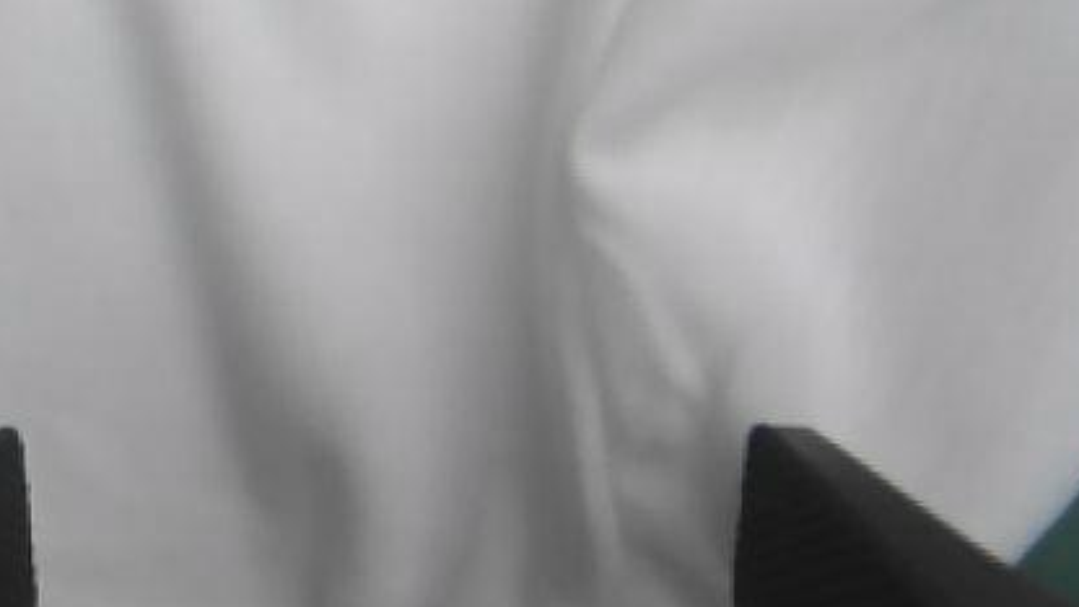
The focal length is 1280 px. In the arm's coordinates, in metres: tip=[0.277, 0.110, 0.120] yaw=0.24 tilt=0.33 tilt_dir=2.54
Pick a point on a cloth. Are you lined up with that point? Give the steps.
Cloth: at (377, 81)
Going straight down, the gripper lands at: (446, 392)
Error right in the picture ≈ -0.011 m
Error up in the picture ≈ 0.040 m
Picture right, in the arm's axes = (cos(yaw), sin(yaw)) = (cos(0.24), sin(0.24)) = (0.971, 0.238)
Picture up, in the arm's axes = (-sin(yaw), cos(yaw)) = (-0.238, 0.971)
Move = error right · picture right + error up · picture up = -0.011 · (0.971, 0.238) + 0.040 · (-0.238, 0.971) = (-0.020, 0.036) m
Goal = tip + move = (0.277, 0.110) + (-0.020, 0.036) = (0.257, 0.146) m
Length of the move = √((-0.020)² + 0.036²) = 0.041 m
Lined up (within 0.02 m)? 0.041 ≥ 0.02, so no
